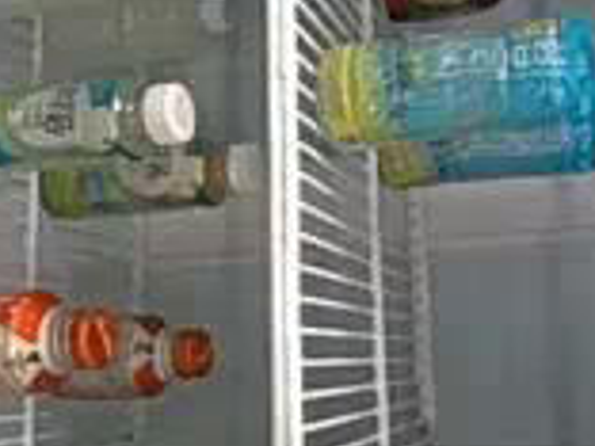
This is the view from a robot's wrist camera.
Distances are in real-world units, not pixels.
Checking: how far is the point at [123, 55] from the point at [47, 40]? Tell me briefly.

Estimated: 5.9 cm.

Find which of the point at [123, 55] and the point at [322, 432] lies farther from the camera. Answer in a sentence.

The point at [123, 55], it's more distant.

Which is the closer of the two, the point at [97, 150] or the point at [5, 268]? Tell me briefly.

the point at [97, 150]

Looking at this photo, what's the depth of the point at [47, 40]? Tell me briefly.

Roughly 69.8 cm from the viewpoint.

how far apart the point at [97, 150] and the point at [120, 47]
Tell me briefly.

Just about 18.6 cm.

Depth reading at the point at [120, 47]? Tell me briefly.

Estimated at 70.9 cm.

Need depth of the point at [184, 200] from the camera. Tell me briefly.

Depth: 66.2 cm.

